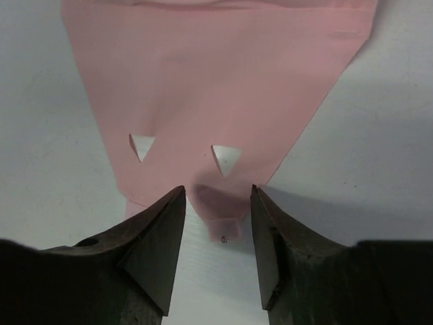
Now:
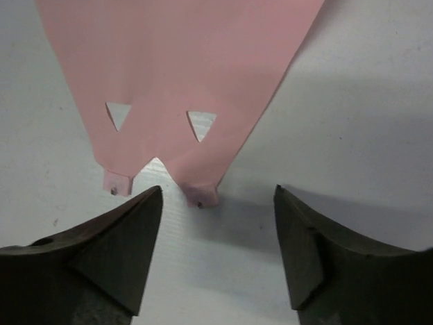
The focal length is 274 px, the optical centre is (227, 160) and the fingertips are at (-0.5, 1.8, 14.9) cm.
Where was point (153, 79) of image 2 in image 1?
[177, 113]
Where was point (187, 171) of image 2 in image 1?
[210, 204]
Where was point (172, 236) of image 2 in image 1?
[198, 266]
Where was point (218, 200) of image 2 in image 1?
[242, 235]
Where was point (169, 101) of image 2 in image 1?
[194, 134]
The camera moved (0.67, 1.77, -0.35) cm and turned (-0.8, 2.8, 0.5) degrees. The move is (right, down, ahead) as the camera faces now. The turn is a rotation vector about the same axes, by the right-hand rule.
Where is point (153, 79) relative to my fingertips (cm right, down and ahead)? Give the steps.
In image 1: (177, 113)
Lens distortion: small
Corrected for the turn = (177, 113) rotated by (0.8, -2.8, -0.5) degrees = (162, 109)
Disparity in y = 109 − 79 = 30 px
Pixels from centre = 109 − 160 = -51 px
Depth = (focal length × move down − pixels from centre × move ahead) ÷ disparity = (274 × 1.77 − (-51) × (-0.35)) ÷ 30 = (484.98 − 17.85) ÷ 30 = 467.13 ÷ 30 = 15.6 cm
Right of the camera = (x − centre x) × depth ÷ focal length = (153 − 227) × 15.6 ÷ 274 = -4.2 cm
Down from the camera = (y − centre y) × depth ÷ focal length = (79 − 160) × 15.6 ÷ 274 = -4.6 cm
From the fingertips = (right, down, depth) − fingertips = (-4.2, -4.6, 15.6) − (-0.5, 1.8, 14.9) = (-3.7, -6.4, 0.7) cm
If I closed now, would that point be between the fingertips? no
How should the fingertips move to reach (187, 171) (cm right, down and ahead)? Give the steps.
In image 1: (210, 204)
Lens distortion: small
Corrected for the turn = (210, 204) rotated by (0.8, -2.8, -0.5) degrees = (197, 200)
Disparity in y = 200 − 171 = 29 px
Pixels from centre = 200 − 160 = 40 px
Depth = (focal length × move down − pixels from centre × move ahead) ÷ disparity = (274 × 1.77 − 40 × (-0.35)) ÷ 29 = (484.98 − (-14)) ÷ 29 = 498.98 ÷ 29 = 17.2 cm
Right of the camera = (x − centre x) × depth ÷ focal length = (187 − 227) × 17.2 ÷ 274 = -2.5 cm
Down from the camera = (y − centre y) × depth ÷ focal length = (171 − 160) × 17.2 ÷ 274 = 0.7 cm
From the fingertips = (right, down, depth) − fingertips = (-2.5, 0.7, 17.2) − (-0.5, 1.8, 14.9) = (-2.0, -1.1, 2.3) cm
If I closed now, would that point be between the fingertips? no
